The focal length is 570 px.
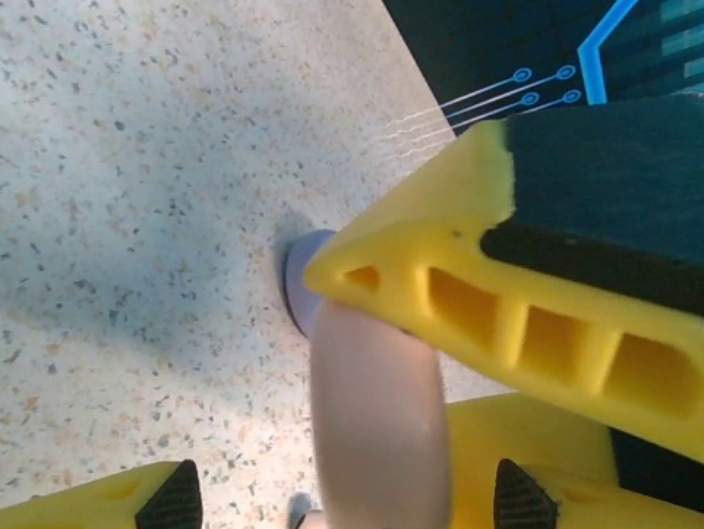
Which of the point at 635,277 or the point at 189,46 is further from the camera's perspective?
the point at 189,46

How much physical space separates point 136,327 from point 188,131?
0.08m

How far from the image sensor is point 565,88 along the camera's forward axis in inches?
23.13

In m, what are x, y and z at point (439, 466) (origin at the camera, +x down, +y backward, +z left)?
(0.029, -0.081, -0.013)

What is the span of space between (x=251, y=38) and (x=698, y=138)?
0.21 m

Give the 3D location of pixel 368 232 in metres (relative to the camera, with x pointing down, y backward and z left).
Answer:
(-0.005, -0.084, -0.002)

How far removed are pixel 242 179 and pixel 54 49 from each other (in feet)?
0.27

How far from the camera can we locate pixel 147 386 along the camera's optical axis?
0.487 ft

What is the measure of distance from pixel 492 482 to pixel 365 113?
29.6 centimetres

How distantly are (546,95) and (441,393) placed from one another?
0.58 metres

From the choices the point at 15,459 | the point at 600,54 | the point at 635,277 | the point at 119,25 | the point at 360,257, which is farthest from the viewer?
the point at 600,54

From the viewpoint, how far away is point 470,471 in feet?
0.38

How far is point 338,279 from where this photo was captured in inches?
3.42

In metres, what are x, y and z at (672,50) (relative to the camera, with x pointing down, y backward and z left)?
(-0.203, -0.550, -0.304)

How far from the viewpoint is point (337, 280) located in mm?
87

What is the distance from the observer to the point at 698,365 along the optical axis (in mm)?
61

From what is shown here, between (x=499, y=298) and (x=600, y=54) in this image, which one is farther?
(x=600, y=54)

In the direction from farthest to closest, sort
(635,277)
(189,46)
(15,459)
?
(189,46) → (15,459) → (635,277)

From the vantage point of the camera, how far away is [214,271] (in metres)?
0.19

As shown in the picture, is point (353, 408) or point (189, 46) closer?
point (353, 408)

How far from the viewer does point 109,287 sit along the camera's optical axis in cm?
14.6

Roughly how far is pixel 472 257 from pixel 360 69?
338 millimetres

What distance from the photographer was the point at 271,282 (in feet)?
0.71
